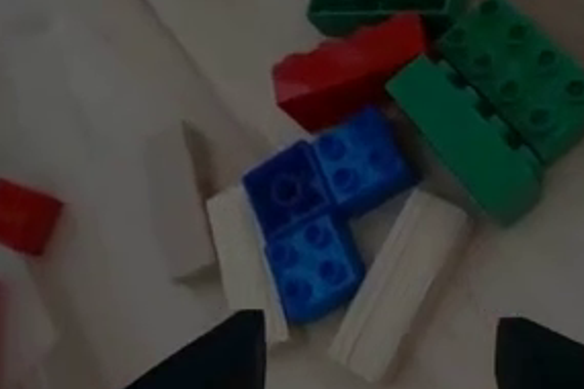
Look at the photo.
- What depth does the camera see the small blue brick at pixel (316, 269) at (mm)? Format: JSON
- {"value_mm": 255}
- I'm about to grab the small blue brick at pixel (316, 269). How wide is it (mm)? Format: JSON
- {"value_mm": 33}
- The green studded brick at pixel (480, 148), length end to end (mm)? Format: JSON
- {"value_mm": 69}
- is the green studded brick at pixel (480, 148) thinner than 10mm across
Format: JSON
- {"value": false}
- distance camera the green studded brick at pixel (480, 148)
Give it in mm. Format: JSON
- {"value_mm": 232}
